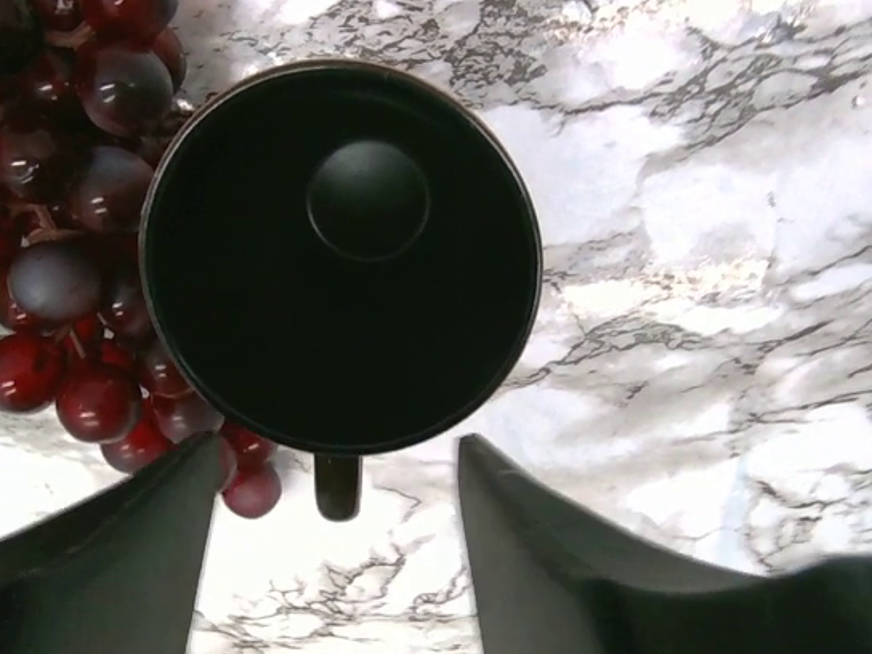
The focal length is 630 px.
- how much further forward from the jaw tips to the dark mug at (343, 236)
Reply in plain English.
- Still 2.4 inches.
